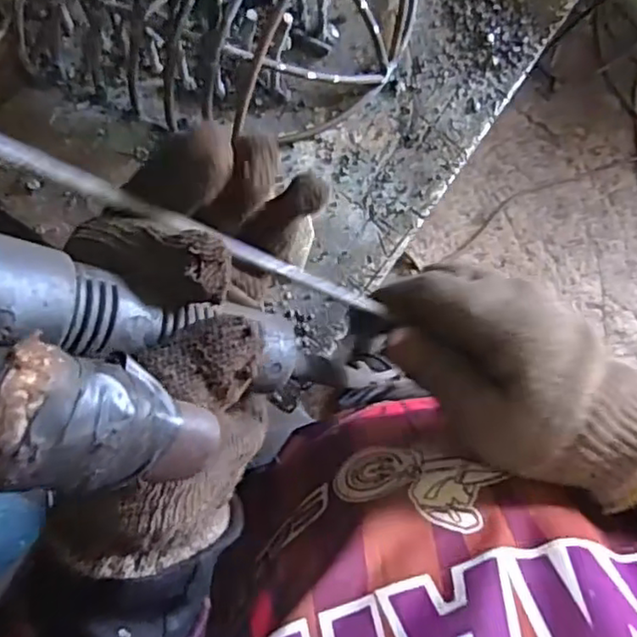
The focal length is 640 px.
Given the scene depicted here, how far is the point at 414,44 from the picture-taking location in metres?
0.392

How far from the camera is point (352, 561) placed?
0.935ft

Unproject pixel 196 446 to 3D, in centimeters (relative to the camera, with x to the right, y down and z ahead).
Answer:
(-3.4, 3.4, 18.5)

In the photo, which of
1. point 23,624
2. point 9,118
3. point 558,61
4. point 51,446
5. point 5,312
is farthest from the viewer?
point 558,61

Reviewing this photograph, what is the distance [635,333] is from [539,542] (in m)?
1.244

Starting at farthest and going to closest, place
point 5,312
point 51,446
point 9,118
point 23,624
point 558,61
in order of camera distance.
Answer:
point 558,61, point 9,118, point 23,624, point 5,312, point 51,446

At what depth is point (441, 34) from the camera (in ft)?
1.291

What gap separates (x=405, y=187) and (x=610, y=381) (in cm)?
16.7

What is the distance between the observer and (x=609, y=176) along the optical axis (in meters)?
1.332

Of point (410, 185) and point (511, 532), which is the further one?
point (410, 185)

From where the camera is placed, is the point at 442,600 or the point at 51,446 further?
the point at 442,600

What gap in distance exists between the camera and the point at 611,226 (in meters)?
1.343

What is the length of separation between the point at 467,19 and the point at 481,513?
29.7 cm

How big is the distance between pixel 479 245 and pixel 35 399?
1.256 metres

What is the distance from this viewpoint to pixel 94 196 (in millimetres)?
218

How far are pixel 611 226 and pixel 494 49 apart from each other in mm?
1075

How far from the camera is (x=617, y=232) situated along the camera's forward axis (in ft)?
4.416

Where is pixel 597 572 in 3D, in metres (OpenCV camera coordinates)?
(0.106, 0.094, 0.259)

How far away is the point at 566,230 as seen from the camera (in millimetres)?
1334

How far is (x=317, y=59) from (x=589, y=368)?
9.47 inches

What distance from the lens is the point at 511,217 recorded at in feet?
4.342

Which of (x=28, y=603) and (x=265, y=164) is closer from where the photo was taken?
(x=265, y=164)

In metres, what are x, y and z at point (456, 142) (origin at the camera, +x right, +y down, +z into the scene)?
(0.087, -0.112, 0.393)
